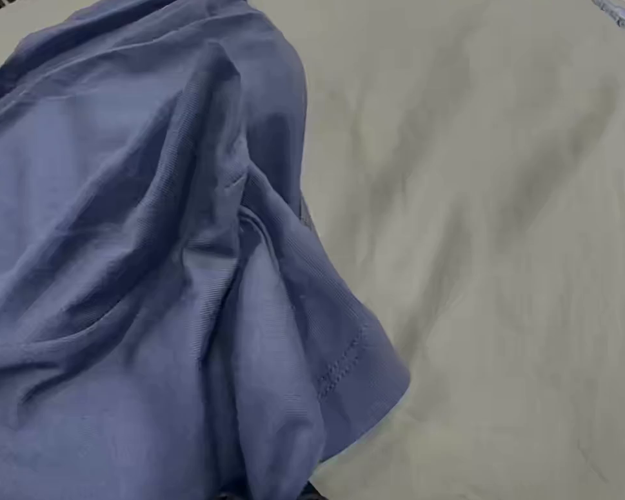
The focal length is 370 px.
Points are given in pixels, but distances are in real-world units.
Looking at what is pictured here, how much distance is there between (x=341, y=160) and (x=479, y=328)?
86mm

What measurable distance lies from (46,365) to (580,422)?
0.203 metres

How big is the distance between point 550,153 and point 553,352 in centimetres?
10.5

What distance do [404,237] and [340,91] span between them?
3.65 inches

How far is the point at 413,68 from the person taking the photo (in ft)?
0.638

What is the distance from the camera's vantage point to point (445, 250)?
0.131 m

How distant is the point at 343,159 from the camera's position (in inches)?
6.08

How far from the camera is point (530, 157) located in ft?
0.518

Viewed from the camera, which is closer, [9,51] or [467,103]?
[467,103]

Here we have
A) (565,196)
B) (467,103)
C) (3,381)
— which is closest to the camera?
(3,381)

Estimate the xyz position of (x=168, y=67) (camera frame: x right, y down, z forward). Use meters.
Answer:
(-0.075, -0.105, 0.180)

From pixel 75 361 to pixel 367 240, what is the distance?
119 millimetres

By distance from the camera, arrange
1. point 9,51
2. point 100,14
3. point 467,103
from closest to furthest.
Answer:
point 467,103, point 100,14, point 9,51

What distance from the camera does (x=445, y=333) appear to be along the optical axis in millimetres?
116

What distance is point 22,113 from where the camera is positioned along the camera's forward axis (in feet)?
0.576

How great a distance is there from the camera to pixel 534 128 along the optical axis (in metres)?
0.170

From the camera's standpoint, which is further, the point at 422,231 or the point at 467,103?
the point at 467,103

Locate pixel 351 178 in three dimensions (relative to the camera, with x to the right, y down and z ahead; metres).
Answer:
(0.016, -0.029, 0.149)

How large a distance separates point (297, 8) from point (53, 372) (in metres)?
0.283

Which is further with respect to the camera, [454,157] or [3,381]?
[454,157]

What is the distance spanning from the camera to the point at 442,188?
0.479ft

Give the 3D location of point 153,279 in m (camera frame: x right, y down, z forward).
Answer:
(-0.060, 0.010, 0.130)

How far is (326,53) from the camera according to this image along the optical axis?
0.670ft
